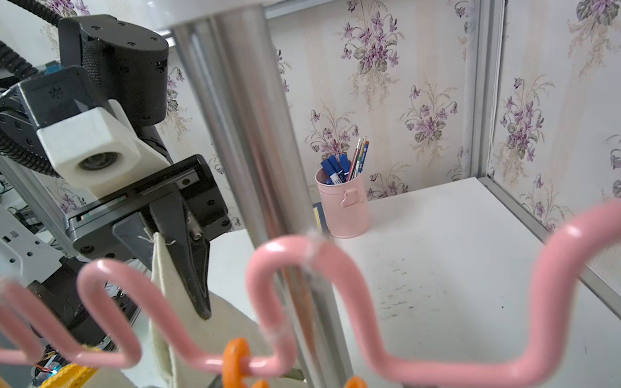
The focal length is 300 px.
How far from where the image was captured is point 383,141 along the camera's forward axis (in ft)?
2.253

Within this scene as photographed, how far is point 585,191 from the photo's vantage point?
0.425 metres

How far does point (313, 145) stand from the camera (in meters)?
0.689

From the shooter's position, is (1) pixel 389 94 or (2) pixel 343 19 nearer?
(2) pixel 343 19

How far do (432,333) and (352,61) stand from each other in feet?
1.597

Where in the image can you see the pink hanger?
(393, 360)

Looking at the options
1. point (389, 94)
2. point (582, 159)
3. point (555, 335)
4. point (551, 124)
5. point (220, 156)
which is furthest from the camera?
point (389, 94)

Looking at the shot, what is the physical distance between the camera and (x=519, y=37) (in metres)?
0.517

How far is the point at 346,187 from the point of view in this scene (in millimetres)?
525

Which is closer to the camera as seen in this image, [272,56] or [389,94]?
[272,56]

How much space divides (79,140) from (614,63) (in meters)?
0.548

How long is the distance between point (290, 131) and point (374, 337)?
0.052 m

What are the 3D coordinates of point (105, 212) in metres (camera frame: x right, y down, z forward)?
(-0.142, 0.013, 0.208)

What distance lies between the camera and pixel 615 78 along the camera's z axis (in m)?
0.367

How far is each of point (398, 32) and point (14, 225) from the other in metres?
0.693

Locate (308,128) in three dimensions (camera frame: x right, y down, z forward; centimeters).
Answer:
(-0.3, -13.6, 67.1)

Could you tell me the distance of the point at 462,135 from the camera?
0.679 metres

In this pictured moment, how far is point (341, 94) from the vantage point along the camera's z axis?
641 millimetres
